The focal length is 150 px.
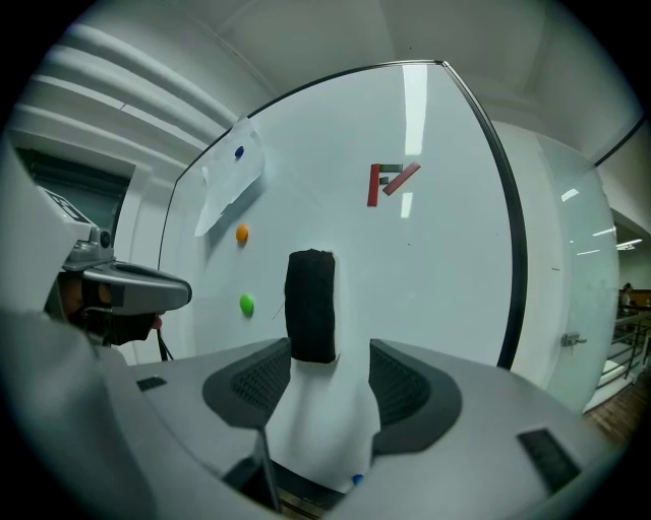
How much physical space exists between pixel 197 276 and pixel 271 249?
26.9 cm

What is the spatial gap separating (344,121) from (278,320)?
0.313 meters

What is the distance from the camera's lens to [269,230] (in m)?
0.220

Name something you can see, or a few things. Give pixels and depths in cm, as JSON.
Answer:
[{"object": "whiteboard", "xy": [448, 264], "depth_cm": 12.4}, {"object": "eraser", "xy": [311, 305], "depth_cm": 13.9}]

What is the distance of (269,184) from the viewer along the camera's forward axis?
23.4cm

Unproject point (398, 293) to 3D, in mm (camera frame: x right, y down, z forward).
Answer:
(69, 31, 141)

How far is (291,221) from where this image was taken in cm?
20.4

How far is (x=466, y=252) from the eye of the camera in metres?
0.117

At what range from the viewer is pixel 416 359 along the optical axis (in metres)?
0.068

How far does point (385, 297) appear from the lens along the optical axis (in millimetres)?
146

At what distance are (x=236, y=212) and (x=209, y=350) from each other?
32.2 centimetres

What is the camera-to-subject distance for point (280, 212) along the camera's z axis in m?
0.214

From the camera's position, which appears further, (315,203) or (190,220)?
(190,220)

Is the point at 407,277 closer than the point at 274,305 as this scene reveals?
Yes

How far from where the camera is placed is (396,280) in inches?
5.64

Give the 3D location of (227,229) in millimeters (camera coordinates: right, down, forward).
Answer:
(-200, -65, 271)

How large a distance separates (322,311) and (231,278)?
0.673 feet
